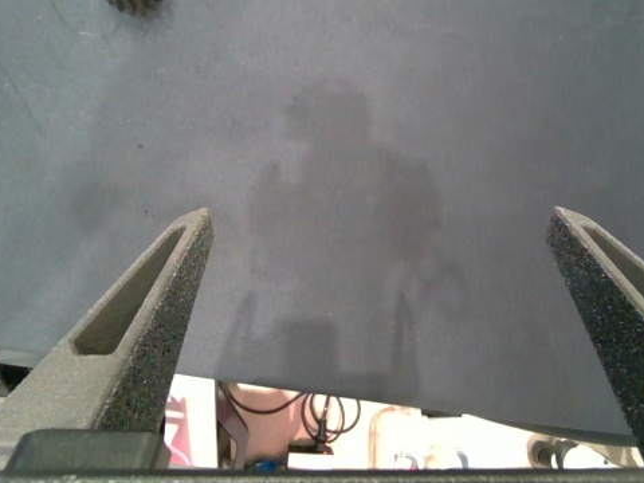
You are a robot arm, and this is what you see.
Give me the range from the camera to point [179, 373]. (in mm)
282 mm

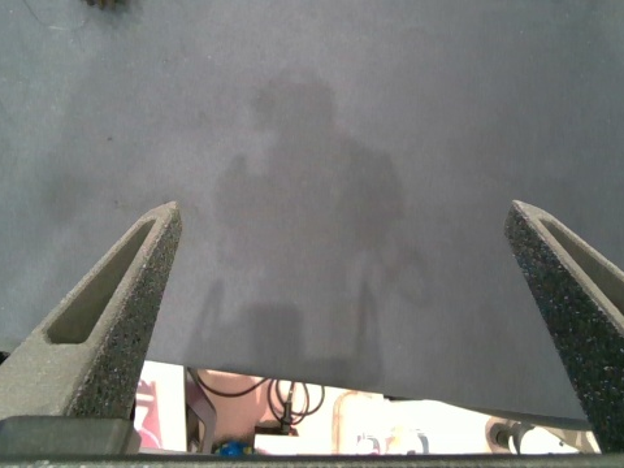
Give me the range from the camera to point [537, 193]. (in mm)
329 mm

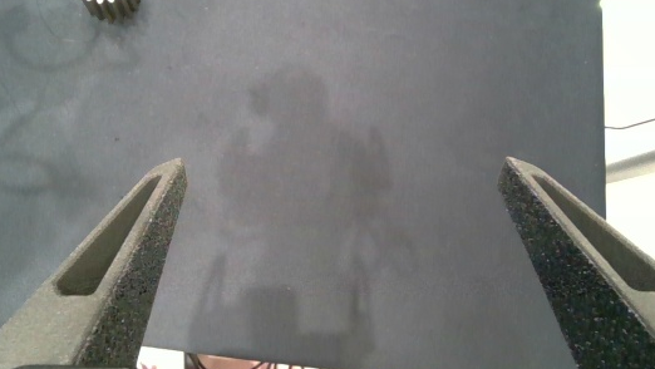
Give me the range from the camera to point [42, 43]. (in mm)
302 mm

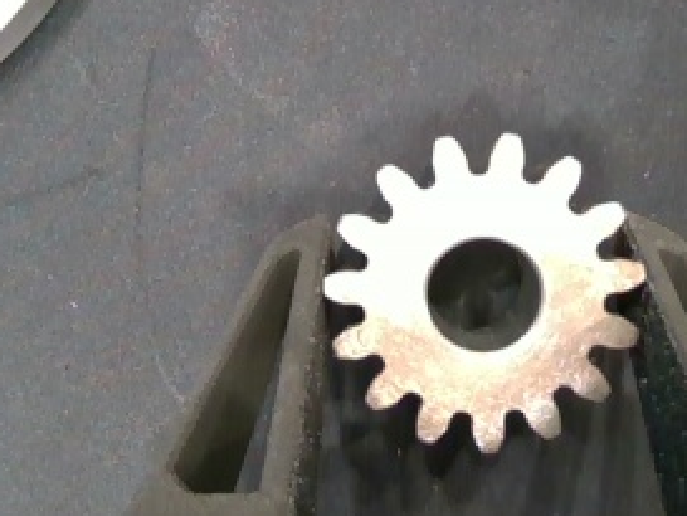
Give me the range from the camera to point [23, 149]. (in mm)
138 mm

